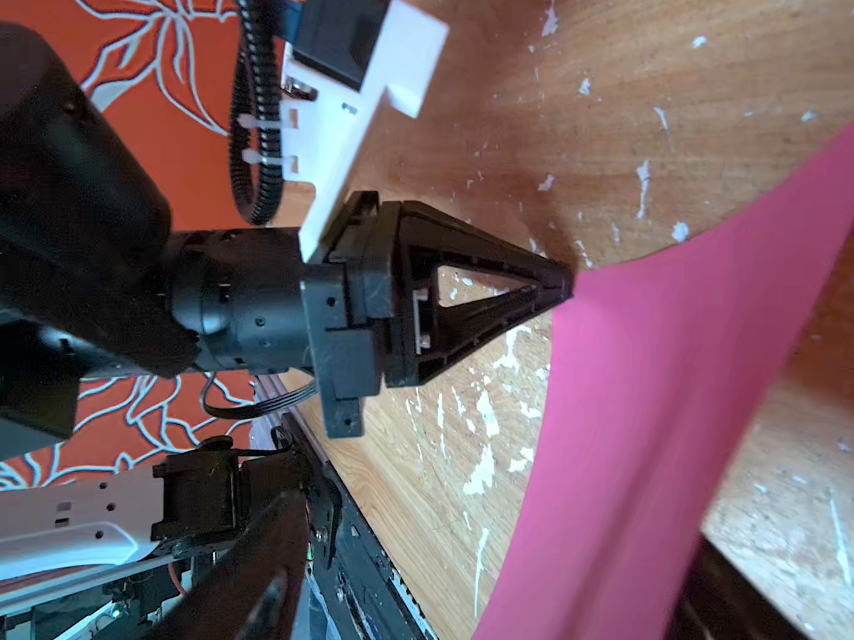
[request] How much further along its pointing direction must the tool tip go to reach the level of the pink paper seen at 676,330, in millimeters? Number only.
[reply] 69
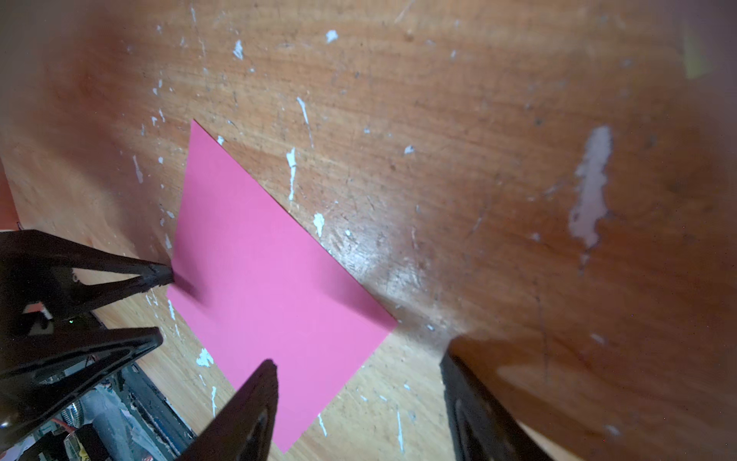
[request] How much further along its pointing direction must the tool tip go to reach the level of the pink paper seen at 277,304, in millimeters? Number only.
[reply] 45
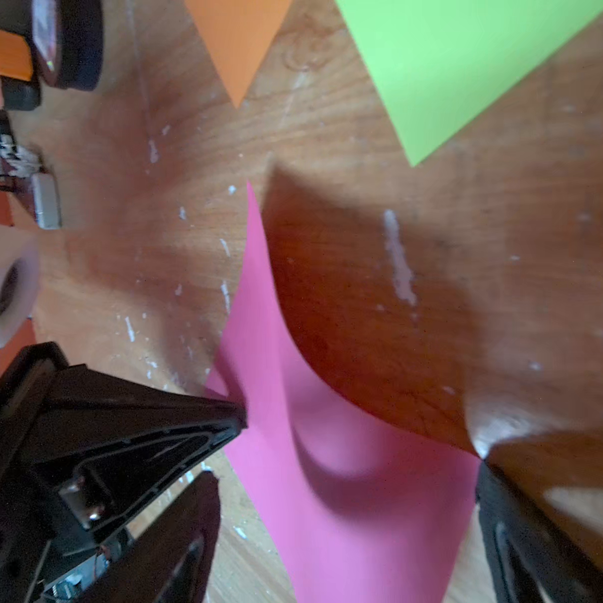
[request] How much further along its pointing direction must the tool tip go to reach the level of the orange paper seen at 236,26, in millimeters? Number only.
[reply] 104
